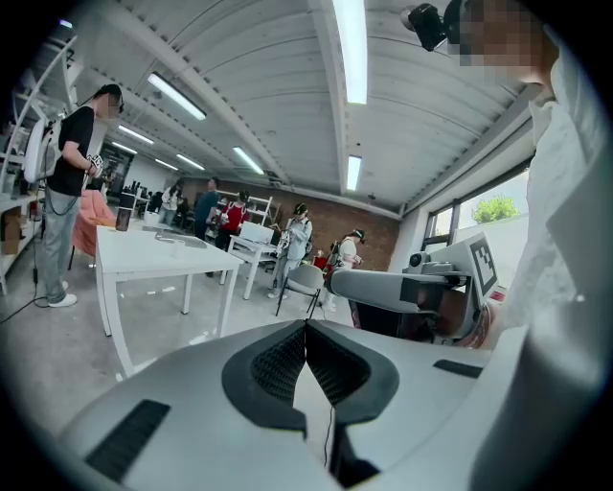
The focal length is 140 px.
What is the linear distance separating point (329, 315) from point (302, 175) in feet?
12.584

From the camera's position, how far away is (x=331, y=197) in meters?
4.099

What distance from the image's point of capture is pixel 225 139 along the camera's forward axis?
3020 millimetres

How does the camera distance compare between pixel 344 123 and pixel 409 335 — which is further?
pixel 344 123

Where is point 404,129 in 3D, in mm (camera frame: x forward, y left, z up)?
(1466, -1388, 1650)

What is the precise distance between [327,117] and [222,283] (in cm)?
305.3

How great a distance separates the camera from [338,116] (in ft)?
4.934

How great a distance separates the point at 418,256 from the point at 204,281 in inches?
97.51

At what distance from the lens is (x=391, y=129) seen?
157.4 centimetres

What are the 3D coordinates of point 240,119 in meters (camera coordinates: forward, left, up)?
(2.161, 1.272, 2.520)

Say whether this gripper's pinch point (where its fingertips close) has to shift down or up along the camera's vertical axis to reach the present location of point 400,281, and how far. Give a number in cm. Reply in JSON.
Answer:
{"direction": "up", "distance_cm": 2.4}

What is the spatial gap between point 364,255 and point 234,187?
18.399 ft

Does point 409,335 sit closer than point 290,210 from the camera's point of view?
Yes

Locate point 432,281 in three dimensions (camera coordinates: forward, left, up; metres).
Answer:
(0.104, -0.113, -0.030)

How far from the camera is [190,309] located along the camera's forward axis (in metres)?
1.229

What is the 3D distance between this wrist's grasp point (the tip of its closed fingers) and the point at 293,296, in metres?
2.726

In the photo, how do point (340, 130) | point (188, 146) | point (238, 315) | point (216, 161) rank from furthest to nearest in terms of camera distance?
point (216, 161) > point (188, 146) > point (340, 130) > point (238, 315)

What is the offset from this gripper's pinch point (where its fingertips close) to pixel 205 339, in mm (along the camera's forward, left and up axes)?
(860, 863, -738)

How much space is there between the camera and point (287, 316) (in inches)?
74.64

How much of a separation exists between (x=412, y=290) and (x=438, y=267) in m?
0.061

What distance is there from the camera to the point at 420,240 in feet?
9.302

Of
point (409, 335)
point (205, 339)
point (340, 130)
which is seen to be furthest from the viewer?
point (340, 130)

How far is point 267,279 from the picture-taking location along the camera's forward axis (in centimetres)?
311.4

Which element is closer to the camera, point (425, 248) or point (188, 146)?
point (425, 248)

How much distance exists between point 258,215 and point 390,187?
165.16 inches

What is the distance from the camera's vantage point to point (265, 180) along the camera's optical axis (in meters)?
4.634

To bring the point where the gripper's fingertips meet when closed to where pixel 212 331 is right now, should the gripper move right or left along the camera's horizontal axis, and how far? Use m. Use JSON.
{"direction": "left", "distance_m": 0.876}
